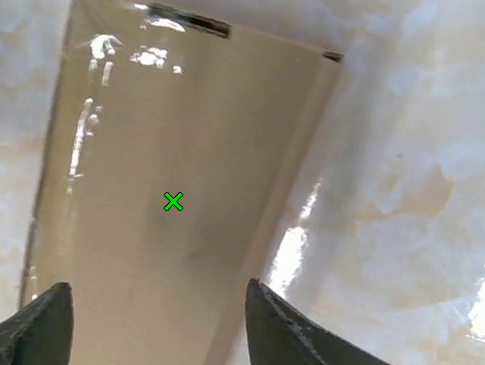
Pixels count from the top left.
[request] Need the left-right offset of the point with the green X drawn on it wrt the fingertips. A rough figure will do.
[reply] right by 4 mm
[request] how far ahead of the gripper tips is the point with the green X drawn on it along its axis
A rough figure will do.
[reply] about 37 mm
